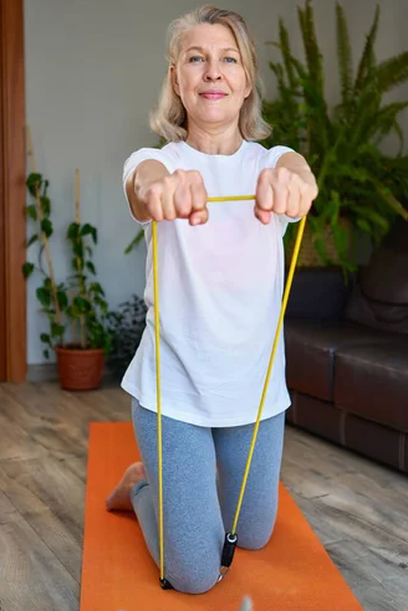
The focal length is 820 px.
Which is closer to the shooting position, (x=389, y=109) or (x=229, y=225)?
(x=229, y=225)

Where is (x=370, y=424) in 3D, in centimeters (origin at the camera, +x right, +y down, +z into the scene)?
(57, 41, 280)

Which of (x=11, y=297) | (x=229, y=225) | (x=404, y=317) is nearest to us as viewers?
(x=229, y=225)

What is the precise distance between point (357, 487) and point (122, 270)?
2047 millimetres

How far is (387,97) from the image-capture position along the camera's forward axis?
4.14 metres

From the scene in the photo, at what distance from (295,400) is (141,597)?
152cm

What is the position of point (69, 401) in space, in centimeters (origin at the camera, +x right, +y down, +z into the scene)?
(-60, 43, 367)

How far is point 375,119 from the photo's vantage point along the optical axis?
3.75m

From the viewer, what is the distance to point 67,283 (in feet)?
13.5

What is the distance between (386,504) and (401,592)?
0.57 m

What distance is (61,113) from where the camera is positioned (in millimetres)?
4028

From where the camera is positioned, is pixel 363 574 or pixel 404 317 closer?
pixel 363 574

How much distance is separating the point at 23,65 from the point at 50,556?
258 cm

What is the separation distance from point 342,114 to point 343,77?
17cm

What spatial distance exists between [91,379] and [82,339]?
0.66 feet

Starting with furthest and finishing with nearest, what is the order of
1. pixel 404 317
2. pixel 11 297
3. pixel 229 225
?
pixel 11 297 → pixel 404 317 → pixel 229 225

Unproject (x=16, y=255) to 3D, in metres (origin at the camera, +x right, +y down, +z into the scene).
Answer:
(-0.90, -0.24, 3.96)

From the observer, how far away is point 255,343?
180cm

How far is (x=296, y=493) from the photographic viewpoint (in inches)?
99.0

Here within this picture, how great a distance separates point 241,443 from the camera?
1.86m

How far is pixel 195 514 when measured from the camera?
175 centimetres

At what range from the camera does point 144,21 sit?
13.6 ft
